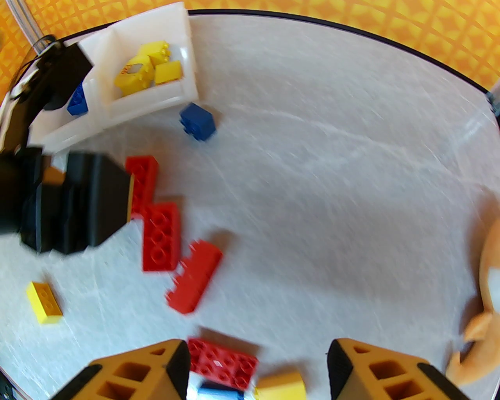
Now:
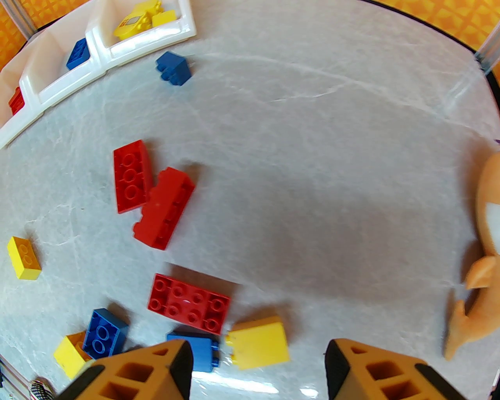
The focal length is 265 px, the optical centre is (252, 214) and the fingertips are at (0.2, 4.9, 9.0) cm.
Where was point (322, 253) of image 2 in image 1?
[339, 318]
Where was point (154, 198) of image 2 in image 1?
[186, 269]
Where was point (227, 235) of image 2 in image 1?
[254, 301]
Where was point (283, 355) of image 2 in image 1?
out of view
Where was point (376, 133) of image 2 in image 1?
[395, 200]
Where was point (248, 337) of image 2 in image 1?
[274, 394]
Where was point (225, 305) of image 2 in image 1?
[252, 366]
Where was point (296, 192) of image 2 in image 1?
[319, 263]
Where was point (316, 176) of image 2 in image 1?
[338, 247]
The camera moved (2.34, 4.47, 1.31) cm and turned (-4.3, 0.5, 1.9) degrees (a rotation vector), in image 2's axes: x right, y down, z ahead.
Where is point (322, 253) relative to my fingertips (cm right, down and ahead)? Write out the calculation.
In image 1: (339, 318)
Lens distortion: too large to triangulate
Estimated depth ≈ 21.7 cm
Right of the camera ≈ 5.9 cm
Down from the camera ≈ 3.4 cm
Offset = (right, down, depth) − fingertips = (5.9, 3.4, 21.7) − (0.2, 4.9, 9.0) = (5.7, -1.5, 12.7) cm
Is that point where the fingertips would close? no
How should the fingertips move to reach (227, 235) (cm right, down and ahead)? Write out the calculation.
In image 1: (254, 301)
Lens distortion: too large to triangulate
Estimated depth ≈ 22.2 cm
Right of the camera = (x − centre x) × depth ÷ focal length = (227 − 252) × 22.2 ÷ 265 = -2.1 cm
Down from the camera = (y − centre y) × depth ÷ focal length = (235 − 214) × 22.2 ÷ 265 = 1.8 cm
Offset = (right, down, depth) − fingertips = (-2.1, 1.8, 22.2) − (0.2, 4.9, 9.0) = (-2.3, -3.1, 13.2) cm
Is that point where the fingertips would close? no
